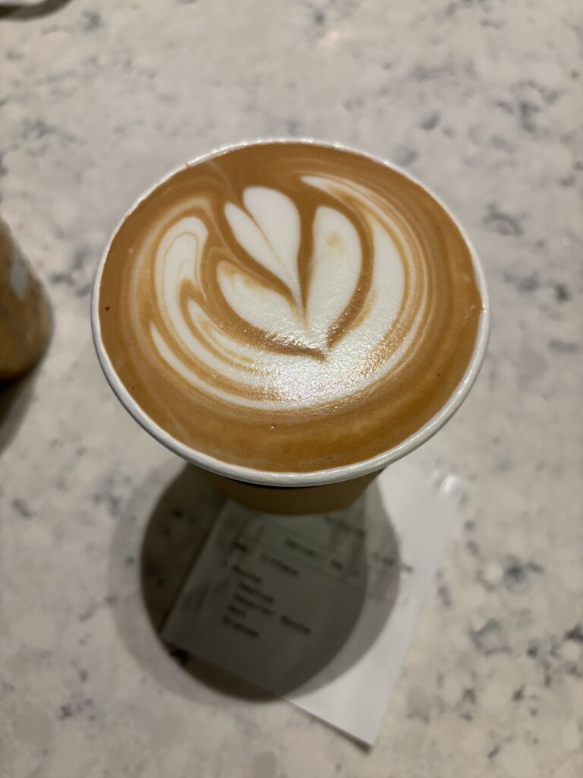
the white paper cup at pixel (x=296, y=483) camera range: 7.0 inches
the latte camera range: 7.7 inches
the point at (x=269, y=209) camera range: 8.2 inches
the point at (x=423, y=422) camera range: 7.2 inches
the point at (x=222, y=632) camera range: 9.3 inches
